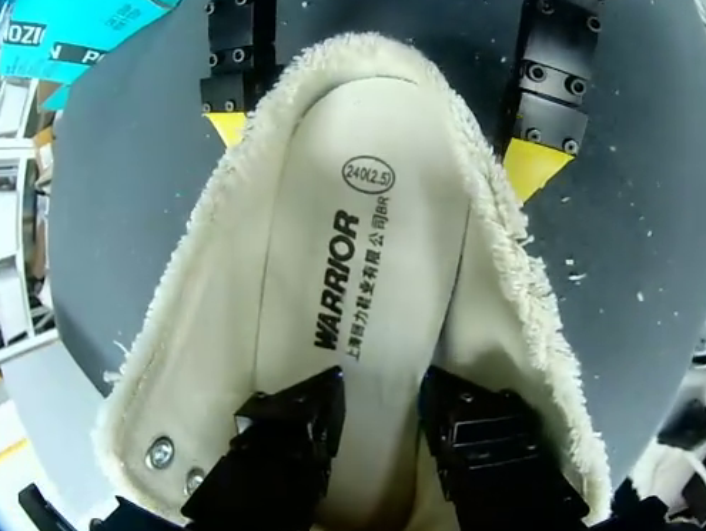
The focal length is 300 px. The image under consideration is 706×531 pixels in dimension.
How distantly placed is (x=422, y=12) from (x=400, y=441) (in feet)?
0.595

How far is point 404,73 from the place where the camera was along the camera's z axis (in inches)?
2.93

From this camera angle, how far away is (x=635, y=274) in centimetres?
8.8

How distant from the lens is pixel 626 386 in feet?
0.308

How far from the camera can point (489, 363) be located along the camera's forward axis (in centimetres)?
7.9

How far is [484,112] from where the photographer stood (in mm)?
99

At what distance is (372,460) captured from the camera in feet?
0.328

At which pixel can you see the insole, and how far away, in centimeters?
(354, 241), 10.0 centimeters

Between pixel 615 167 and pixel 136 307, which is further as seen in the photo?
pixel 136 307

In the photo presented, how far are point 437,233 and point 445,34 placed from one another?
0.090 m

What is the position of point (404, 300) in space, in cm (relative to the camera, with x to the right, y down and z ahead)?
(1.7, 1.2, 9.8)

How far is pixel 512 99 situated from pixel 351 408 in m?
0.116

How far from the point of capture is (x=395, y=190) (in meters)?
0.093

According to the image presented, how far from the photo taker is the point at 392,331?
0.330 ft

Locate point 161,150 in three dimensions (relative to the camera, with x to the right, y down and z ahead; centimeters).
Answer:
(-12.0, -7.0, 15.0)

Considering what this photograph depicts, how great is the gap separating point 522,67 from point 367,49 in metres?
0.042

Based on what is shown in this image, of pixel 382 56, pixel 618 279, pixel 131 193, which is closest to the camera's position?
pixel 382 56
